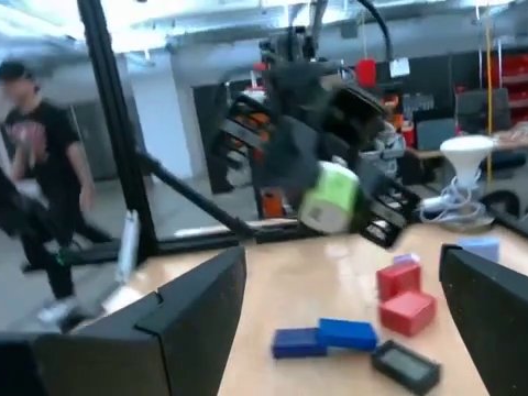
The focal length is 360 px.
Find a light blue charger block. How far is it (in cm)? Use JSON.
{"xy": [487, 243], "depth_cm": 50.9}
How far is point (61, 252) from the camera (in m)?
0.795
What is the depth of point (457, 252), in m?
0.097
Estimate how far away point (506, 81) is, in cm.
361.9
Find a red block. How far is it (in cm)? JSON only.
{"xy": [399, 276], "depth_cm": 46.1}
